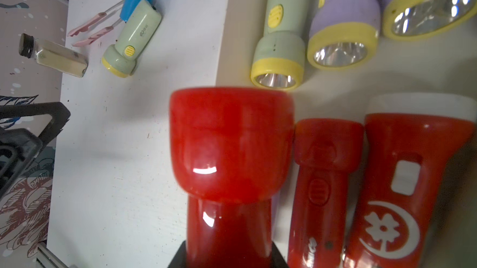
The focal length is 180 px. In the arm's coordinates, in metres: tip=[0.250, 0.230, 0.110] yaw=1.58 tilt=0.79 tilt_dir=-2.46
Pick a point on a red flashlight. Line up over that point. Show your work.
Red flashlight: pixel (419, 127)
Where the gripper would land: (228, 250)
Error right in the image: about 0.091 m
Error up in the image: about 0.061 m
Image right, in the arm's axes = (cos(yaw), sin(yaw)) = (cos(1.58), sin(1.58)) = (-0.009, 1.000)
Image up, in the arm's axes = (-sin(yaw), cos(yaw)) = (-1.000, -0.009)
Move = error right * image right + error up * image up = 0.091 * (-0.009, 1.000) + 0.061 * (-1.000, -0.009) = (-0.062, 0.090) m
New position = tip + move = (0.250, 0.230) + (-0.062, 0.090) = (0.188, 0.320) m
Length of the move = sqrt((-0.062)^2 + 0.090^2) = 0.109 m
Lined up already (within 0.02 m)? 0.109 >= 0.02, so no
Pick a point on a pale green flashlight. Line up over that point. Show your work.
Pale green flashlight: pixel (120, 56)
Where the gripper would land: (228, 250)
Error right in the image: about -0.246 m
Error up in the image: about 0.212 m
Image right, in the arm's axes = (cos(yaw), sin(yaw)) = (cos(1.58), sin(1.58)) = (-0.009, 1.000)
Image up, in the arm's axes = (-sin(yaw), cos(yaw)) = (-1.000, -0.009)
Move = error right * image right + error up * image up = -0.246 * (-0.009, 1.000) + 0.212 * (-1.000, -0.009) = (-0.210, -0.248) m
New position = tip + move = (0.250, 0.230) + (-0.210, -0.248) = (0.040, -0.018) m
Length of the move = sqrt((-0.210)^2 + (-0.248)^2) = 0.325 m
Lined up already (within 0.02 m)? 0.325 >= 0.02, so no
